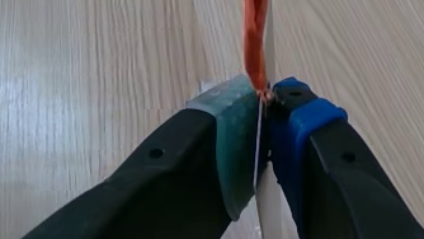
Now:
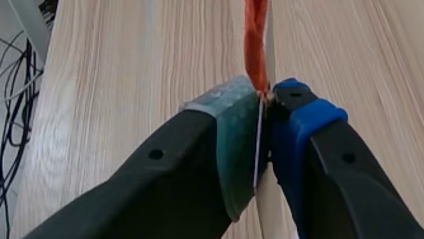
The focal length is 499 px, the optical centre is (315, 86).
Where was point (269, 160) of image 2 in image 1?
on the gripper
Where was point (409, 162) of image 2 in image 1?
[405, 2]
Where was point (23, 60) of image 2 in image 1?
out of view
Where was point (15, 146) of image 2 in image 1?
out of view
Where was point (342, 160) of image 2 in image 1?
on the gripper
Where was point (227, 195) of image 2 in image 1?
on the gripper
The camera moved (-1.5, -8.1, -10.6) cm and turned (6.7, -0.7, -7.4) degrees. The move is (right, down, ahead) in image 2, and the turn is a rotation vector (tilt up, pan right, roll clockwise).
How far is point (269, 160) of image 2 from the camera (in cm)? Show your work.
Match in image 1: it moves with the camera, so can't triangulate
Depth by eye ≈ 12.3 cm
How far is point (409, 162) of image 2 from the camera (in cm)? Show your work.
Match in image 1: (405, 2)
Lens distortion: small
Without the rotation = (405, 2) rotated by (-6.7, 0.7, 7.4) degrees = (416, 73)
Disparity in y = 73 − 162 = -89 px
Pixels from centre = 73 − 86 = -13 px
Depth = (focal length × move down − pixels from centre × move ahead) ÷ disparity = (499 × (-8.1) − (-13) × (-10.6)) ÷ (-89) = (-4041.9 − 137.8) ÷ (-89) = -4179.7 ÷ (-89) = 47.0 cm
